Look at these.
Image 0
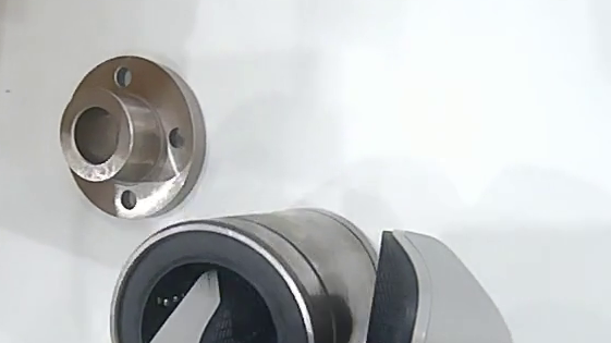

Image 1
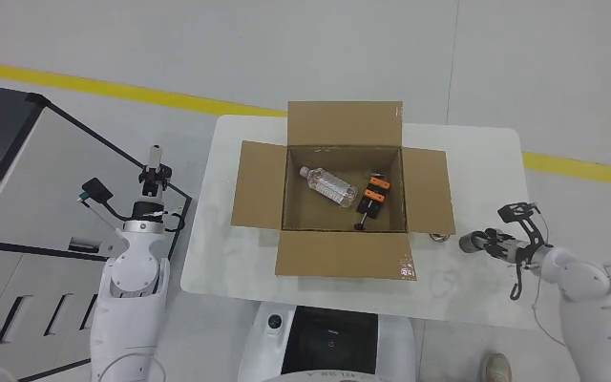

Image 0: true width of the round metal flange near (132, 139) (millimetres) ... 47
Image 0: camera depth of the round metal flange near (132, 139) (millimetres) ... 169
